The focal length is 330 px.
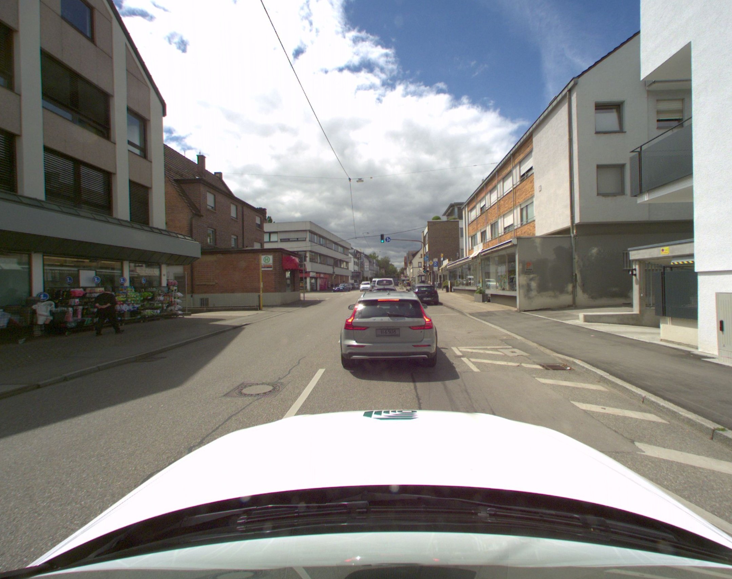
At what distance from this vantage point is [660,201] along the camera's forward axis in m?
7.74

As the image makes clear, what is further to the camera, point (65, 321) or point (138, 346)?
point (65, 321)

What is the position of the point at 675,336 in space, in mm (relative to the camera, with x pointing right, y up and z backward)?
(6914, -1025, -6896)

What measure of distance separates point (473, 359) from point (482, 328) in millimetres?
4758

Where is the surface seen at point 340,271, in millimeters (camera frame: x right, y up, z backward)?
(-5677, 4328, -78560)

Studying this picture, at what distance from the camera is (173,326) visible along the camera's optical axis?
1355 centimetres

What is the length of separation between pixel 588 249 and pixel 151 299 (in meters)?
19.8

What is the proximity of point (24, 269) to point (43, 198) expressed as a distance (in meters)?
2.29

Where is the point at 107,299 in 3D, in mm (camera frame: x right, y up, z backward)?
(-8211, -291, -11036)

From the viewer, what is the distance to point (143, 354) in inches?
340

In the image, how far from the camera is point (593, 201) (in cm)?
1388

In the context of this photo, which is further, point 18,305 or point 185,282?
point 185,282

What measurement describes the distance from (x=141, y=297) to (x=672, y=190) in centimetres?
1802

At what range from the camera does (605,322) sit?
10677 millimetres

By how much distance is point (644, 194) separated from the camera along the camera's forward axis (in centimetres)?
767

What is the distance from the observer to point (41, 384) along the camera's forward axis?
6.29 metres

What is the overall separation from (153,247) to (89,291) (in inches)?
110

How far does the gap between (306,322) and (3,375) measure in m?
8.92

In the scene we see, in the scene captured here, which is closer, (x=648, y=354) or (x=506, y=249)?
(x=648, y=354)

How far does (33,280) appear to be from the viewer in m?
10.6

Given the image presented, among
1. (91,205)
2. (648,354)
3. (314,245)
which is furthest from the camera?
(314,245)

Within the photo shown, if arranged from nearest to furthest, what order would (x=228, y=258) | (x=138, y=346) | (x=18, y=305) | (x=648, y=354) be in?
(x=648, y=354) < (x=138, y=346) < (x=18, y=305) < (x=228, y=258)

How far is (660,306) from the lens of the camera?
23.6 feet
